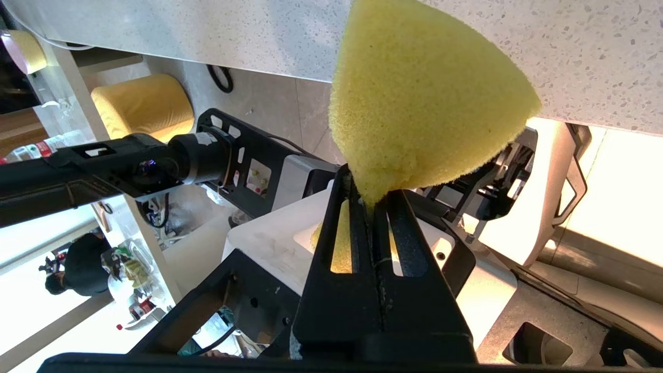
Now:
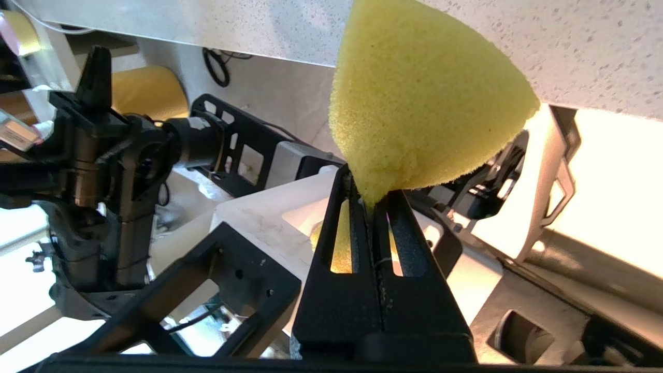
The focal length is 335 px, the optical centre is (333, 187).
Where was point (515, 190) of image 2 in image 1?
[524, 189]
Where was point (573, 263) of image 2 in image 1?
[585, 260]
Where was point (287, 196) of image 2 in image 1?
[298, 215]
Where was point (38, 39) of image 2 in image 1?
[44, 57]
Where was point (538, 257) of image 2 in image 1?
[550, 255]
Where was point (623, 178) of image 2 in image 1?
[636, 174]
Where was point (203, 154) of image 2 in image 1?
[211, 169]
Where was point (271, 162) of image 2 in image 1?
[279, 176]
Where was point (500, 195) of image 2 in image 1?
[510, 194]
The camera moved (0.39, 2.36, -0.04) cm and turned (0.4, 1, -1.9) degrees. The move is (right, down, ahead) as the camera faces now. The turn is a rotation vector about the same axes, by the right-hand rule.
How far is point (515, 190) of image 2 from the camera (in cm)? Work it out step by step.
Match in image 1: (524, 189)
Lens distortion: small
Without the rotation = (524, 189) rotated by (-0.4, -1, 1.9) degrees = (516, 197)
Disparity in y = 197 - 190 = 7 px, too small to triangulate
Depth ≈ 93.6 cm
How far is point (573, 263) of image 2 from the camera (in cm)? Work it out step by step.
Match in image 1: (585, 260)
Lens distortion: small
Without the rotation = (585, 260) rotated by (-0.4, -1, 1.9) degrees = (574, 270)
Disparity in y = 270 - 263 = 7 px, too small to triangulate
Depth ≈ 114.8 cm
